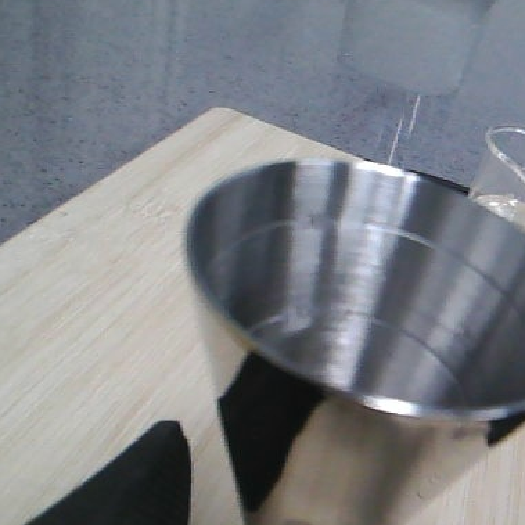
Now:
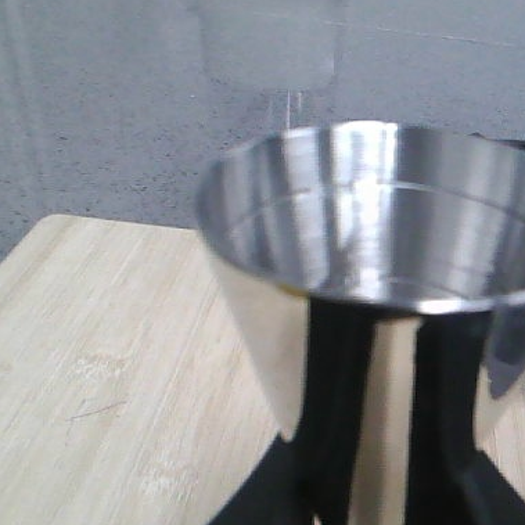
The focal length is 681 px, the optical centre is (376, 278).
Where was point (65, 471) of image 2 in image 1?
hidden
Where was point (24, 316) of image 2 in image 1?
[192, 176]
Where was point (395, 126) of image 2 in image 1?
moved
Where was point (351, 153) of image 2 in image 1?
moved
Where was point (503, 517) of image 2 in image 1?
on the gripper
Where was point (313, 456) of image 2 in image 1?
on the gripper
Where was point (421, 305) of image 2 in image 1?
moved
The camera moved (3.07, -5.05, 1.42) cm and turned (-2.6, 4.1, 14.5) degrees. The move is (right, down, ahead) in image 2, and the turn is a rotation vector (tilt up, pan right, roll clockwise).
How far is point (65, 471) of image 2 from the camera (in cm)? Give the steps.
In image 1: hidden, so can't triangulate
Depth by eye ≈ 22.7 cm
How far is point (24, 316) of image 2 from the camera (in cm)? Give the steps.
In image 1: (192, 176)
Lens distortion: small
With the camera's turn undone = (192, 176) rotated by (2.6, -4.1, -14.5) degrees = (113, 199)
Shift in y = 199 - 316 = -117 px
Pixels from centre = 199 - 278 = -79 px
Depth = (focal length · move down - pixels from centre · move ahead) / shift = (681 · (-5.05) - (-79) · 1.42) / (-117) = (-3439.05 - (-112.18)) / (-117) = -3326.87 / (-117) = 28.4 cm
